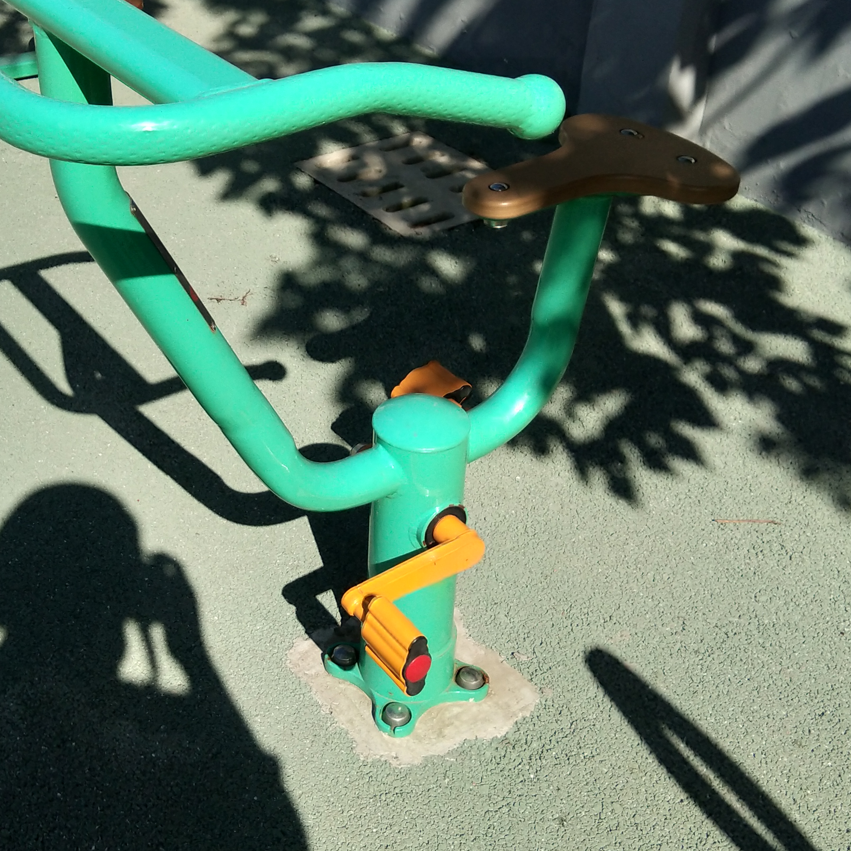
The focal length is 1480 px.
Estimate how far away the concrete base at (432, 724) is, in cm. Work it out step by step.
Endpoints: (287, 657), (538, 701)
True size ≈ 32.9 cm
Apparent size = √((538 − 287)² + (701 − 657)²) = 255 px
Distance = focal length × true size / apparent size = 1480 × 32.9 / 255 = 190.9 cm
